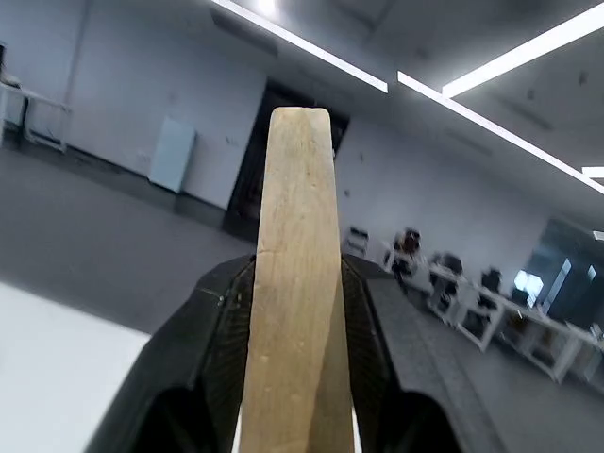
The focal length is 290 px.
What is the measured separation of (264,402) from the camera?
0.078m

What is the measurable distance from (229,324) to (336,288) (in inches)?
1.46

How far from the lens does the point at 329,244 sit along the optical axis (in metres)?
0.099

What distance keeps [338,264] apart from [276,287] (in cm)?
2.2

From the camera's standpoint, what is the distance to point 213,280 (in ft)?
0.252

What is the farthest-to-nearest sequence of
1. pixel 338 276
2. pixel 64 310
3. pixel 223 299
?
pixel 64 310, pixel 338 276, pixel 223 299

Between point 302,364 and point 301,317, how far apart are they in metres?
0.013

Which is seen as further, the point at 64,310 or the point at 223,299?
the point at 64,310

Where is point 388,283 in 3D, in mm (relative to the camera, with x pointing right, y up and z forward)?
(24, -11, 77)

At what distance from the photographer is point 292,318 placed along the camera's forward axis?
3.44 inches

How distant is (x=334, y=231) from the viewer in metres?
0.101

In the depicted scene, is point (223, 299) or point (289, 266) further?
point (289, 266)

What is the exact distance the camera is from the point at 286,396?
79 mm

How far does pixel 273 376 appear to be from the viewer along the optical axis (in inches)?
3.16

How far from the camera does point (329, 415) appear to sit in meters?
0.078

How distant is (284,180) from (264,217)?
0.017 m

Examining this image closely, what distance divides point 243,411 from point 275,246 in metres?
0.049

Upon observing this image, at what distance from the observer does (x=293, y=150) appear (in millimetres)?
115

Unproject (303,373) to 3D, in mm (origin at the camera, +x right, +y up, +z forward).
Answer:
(1, -37, 81)

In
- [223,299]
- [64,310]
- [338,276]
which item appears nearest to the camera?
[223,299]

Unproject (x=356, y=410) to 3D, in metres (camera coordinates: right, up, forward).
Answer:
(0.015, -0.044, 0.075)

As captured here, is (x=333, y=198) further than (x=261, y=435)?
Yes

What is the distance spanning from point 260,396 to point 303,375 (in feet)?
0.043
